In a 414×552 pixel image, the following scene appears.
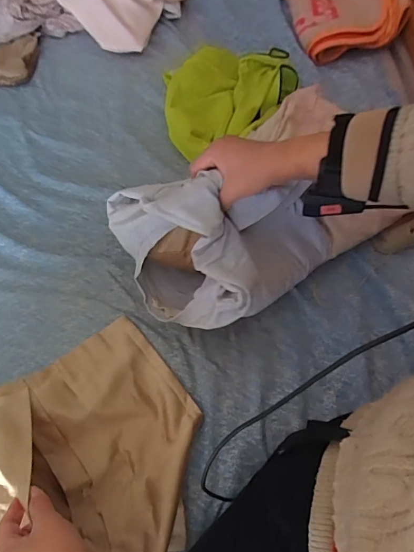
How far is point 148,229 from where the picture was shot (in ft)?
1.810

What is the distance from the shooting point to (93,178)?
810mm

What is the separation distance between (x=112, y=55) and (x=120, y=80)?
0.281 ft

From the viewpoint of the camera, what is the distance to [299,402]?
0.581 m

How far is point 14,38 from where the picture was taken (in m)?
1.005

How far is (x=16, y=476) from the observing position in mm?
360

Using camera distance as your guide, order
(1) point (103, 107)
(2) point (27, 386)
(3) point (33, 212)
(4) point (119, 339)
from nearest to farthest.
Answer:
(2) point (27, 386)
(4) point (119, 339)
(3) point (33, 212)
(1) point (103, 107)

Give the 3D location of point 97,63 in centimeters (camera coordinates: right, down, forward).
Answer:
(-26.0, -47.8, 99.7)

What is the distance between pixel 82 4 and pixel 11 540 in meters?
1.073

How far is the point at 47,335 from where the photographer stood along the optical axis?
2.020ft

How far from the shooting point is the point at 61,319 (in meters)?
0.634

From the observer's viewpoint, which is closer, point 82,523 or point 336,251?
point 82,523

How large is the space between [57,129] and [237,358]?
2.054 ft

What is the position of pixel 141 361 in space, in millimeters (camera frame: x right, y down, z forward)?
(-104, 138, 600)

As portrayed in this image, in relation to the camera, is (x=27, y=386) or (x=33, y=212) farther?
(x=33, y=212)

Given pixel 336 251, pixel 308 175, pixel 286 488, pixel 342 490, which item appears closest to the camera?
pixel 342 490

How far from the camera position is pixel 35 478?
0.486 metres

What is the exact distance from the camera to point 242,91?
3.012 ft

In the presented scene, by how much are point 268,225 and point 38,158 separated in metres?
0.523

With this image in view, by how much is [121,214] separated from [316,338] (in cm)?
36.3

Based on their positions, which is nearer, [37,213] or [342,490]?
[342,490]

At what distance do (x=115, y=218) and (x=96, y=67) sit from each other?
57.6 centimetres

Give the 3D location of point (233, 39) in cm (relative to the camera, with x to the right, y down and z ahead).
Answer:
(5.9, -56.6, 109.4)
